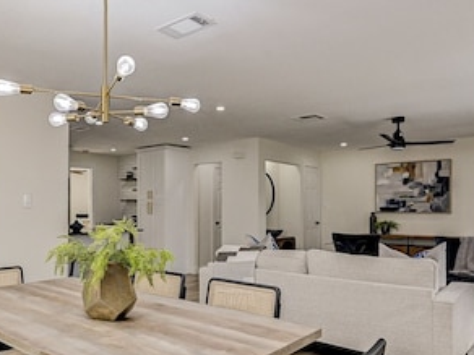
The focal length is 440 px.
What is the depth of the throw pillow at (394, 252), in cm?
345.5
